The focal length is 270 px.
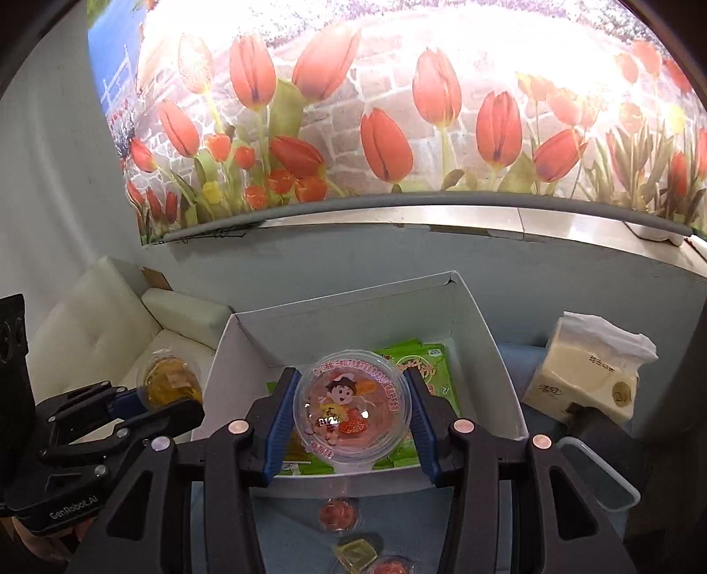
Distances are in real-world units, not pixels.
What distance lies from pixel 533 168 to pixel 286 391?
1.152 ft

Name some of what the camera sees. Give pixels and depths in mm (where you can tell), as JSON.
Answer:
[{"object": "pink jelly cup", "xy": [352, 406], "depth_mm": 105}, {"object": "tissue pack", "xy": [588, 375]}, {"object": "blue tabletop", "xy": [287, 534], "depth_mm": 217}]

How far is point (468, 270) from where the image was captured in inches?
15.26

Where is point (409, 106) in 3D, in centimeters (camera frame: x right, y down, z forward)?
(7.1, -23.3, 25.0)

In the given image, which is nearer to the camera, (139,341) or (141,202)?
(141,202)

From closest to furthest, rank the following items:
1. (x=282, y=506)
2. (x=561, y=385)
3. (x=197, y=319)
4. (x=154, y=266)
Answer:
(x=561, y=385), (x=282, y=506), (x=197, y=319), (x=154, y=266)

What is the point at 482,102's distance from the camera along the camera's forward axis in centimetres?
21.4

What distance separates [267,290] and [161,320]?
2.440 ft

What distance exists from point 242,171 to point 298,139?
12.5 cm

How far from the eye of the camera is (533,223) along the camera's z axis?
32.1 centimetres

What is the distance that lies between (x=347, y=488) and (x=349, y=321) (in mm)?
199

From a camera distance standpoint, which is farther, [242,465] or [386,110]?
[386,110]

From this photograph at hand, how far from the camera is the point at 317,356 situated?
38.1 centimetres

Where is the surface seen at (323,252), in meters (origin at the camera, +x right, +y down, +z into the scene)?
(-0.048, -0.098, 0.496)

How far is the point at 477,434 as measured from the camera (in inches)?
2.84

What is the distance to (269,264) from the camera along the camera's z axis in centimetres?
58.5

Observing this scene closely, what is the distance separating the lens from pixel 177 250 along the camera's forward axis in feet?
2.384

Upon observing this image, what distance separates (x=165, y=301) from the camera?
91.9 centimetres
